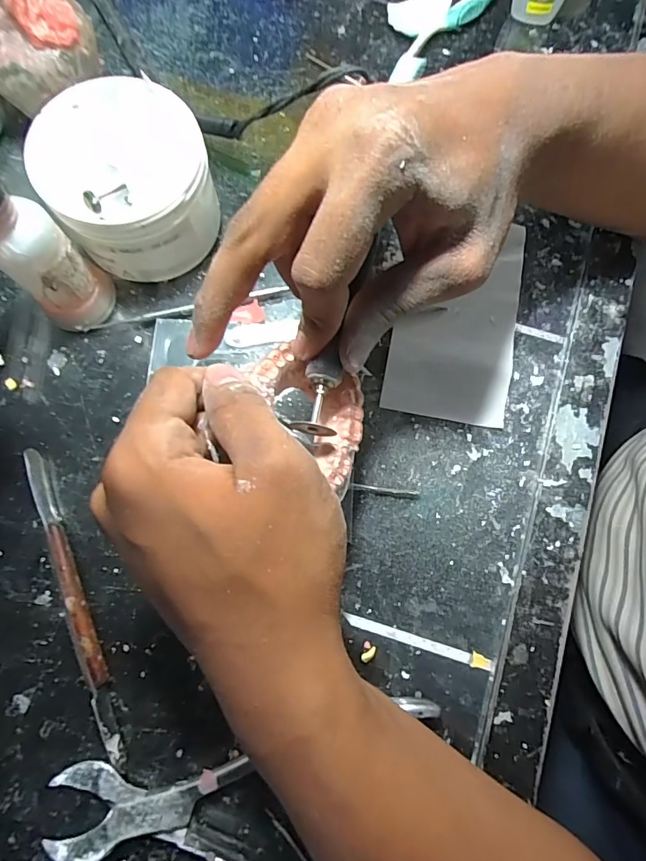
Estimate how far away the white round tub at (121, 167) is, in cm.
27.0
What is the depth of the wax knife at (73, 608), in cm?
24.4
